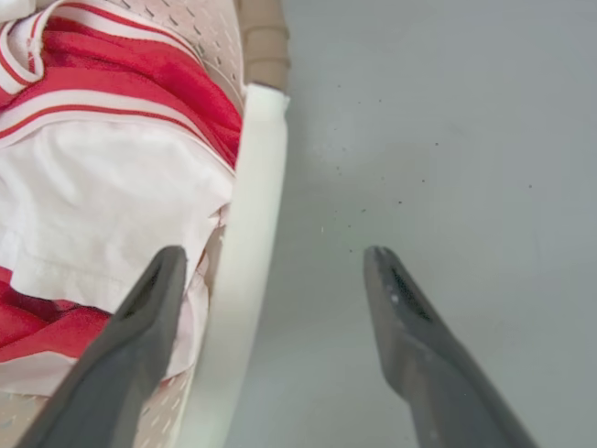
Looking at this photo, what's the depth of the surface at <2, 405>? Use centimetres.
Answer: About 22.2 cm.
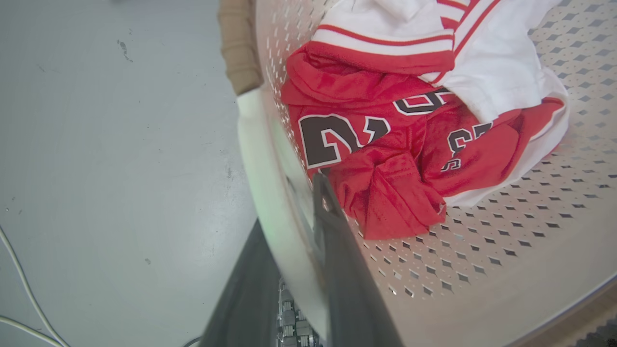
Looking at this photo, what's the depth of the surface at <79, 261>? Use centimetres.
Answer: About 44.3 cm.
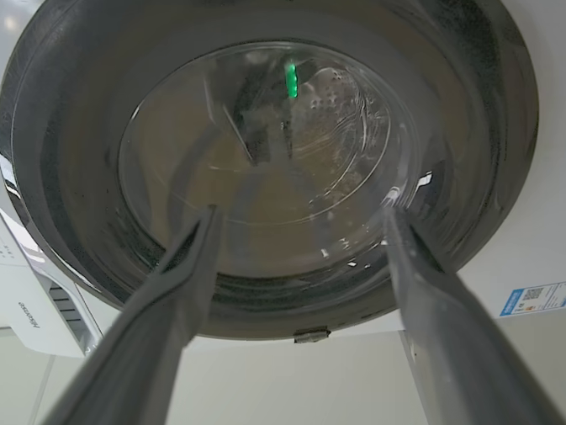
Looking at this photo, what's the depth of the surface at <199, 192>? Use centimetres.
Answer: About 46.4 cm.
